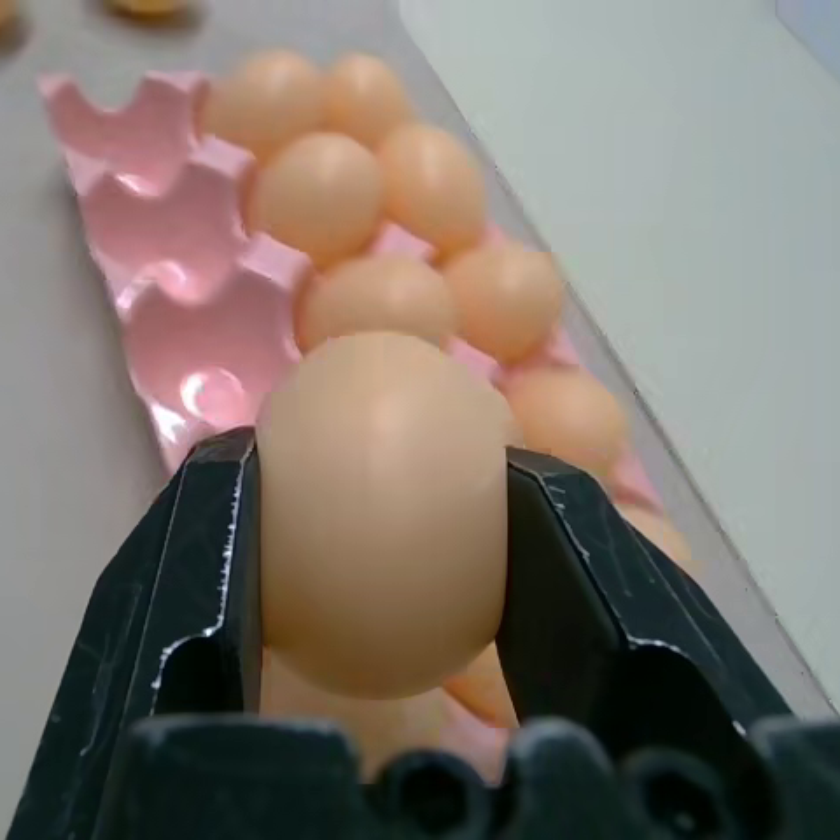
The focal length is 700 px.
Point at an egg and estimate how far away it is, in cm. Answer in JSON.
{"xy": [380, 510], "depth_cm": 8.0}
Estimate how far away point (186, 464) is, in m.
0.082
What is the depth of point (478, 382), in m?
0.098
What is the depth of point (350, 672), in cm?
8.3
